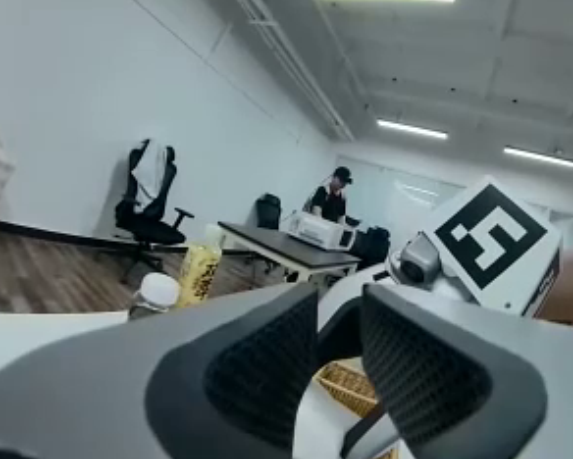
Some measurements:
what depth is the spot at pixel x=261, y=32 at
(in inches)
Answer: about 114.6in
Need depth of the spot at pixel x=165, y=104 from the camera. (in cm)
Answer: about 273.9cm
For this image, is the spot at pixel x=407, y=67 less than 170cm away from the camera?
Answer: no
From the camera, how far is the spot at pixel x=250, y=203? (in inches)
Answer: about 177.8in
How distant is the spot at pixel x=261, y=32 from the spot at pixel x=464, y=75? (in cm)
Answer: about 314.7cm
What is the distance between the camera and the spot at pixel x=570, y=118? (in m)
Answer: about 3.265m
